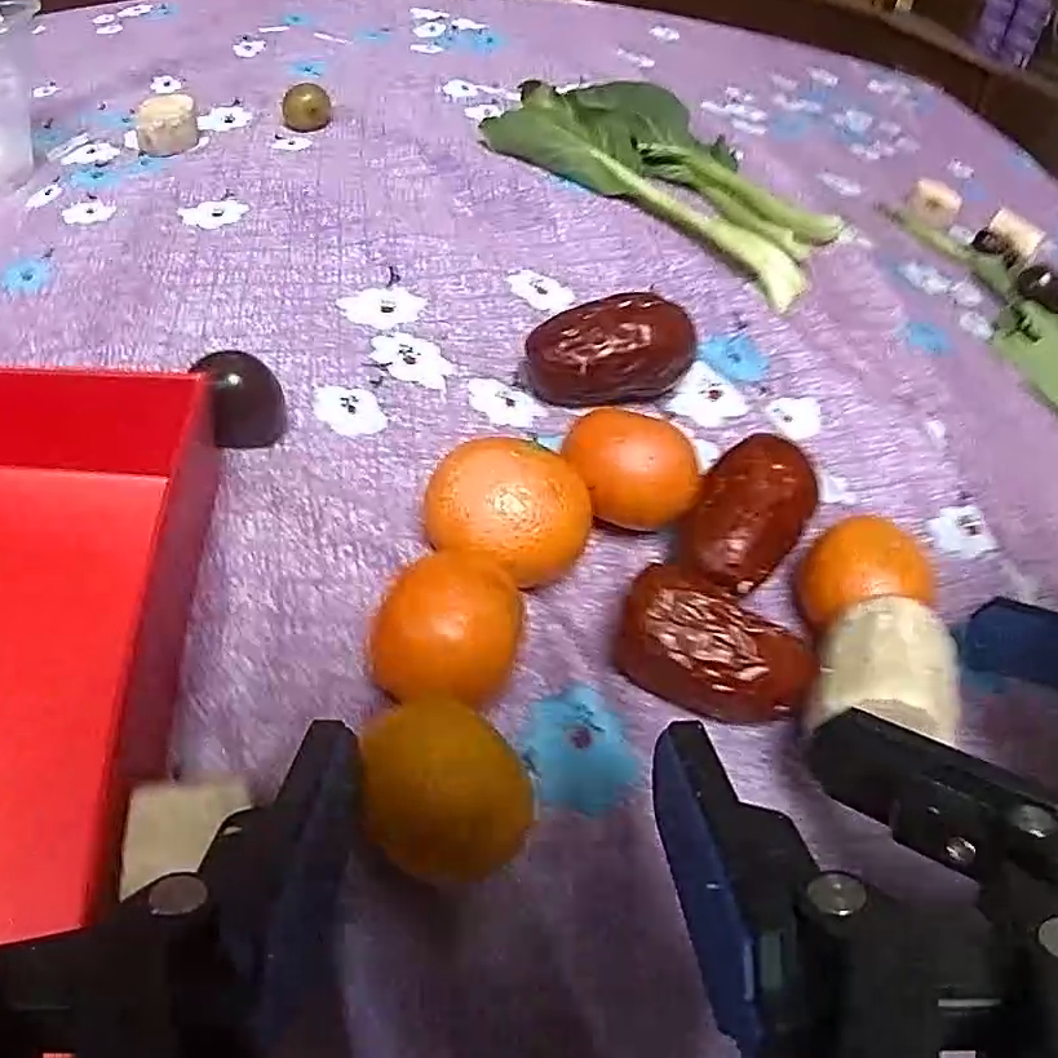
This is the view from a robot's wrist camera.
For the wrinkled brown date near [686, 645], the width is 24 mm.
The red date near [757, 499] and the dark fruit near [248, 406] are 125 mm apart.
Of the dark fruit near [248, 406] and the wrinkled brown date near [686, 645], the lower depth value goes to the wrinkled brown date.
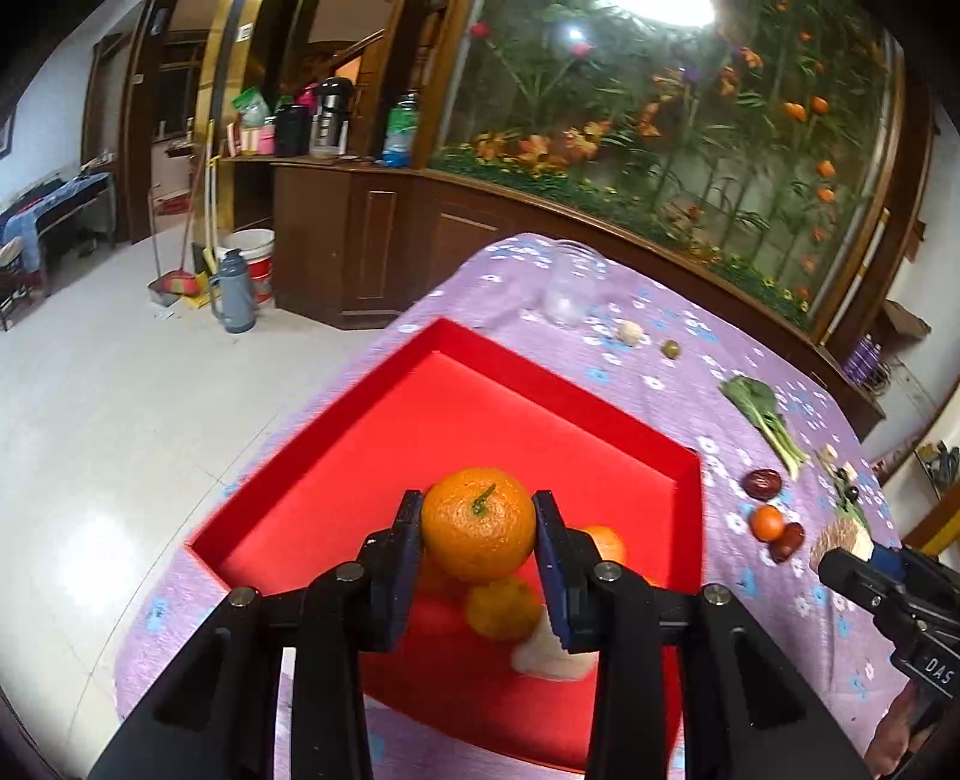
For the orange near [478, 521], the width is 33 mm.
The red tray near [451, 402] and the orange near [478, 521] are 167 mm apart.
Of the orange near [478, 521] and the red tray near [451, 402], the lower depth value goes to the orange.
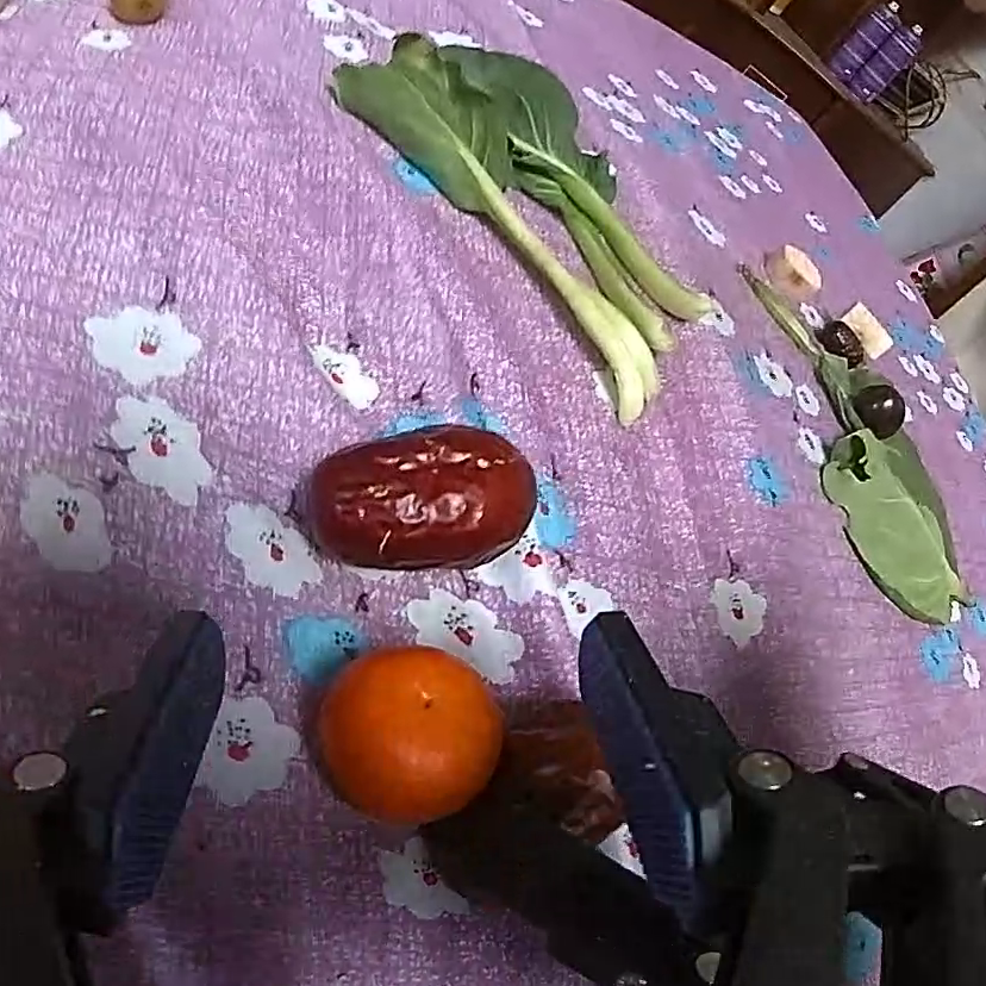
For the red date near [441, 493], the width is 28 mm.
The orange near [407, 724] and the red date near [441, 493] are 48 mm apart.
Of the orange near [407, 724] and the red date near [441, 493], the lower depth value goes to the orange.
